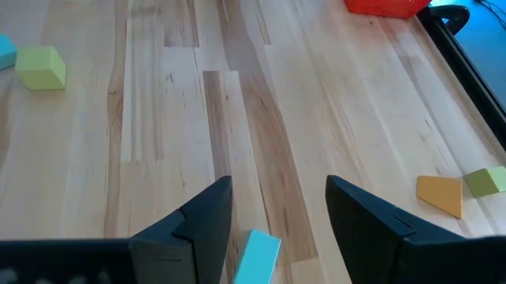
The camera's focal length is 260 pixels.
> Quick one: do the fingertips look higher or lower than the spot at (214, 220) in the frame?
Higher.
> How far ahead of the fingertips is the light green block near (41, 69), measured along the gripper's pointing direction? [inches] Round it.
6
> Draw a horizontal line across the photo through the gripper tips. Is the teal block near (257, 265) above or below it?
Below.
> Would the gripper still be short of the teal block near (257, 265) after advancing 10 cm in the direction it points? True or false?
False.
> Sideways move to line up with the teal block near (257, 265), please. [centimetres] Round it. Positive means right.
-1
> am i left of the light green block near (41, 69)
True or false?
False.
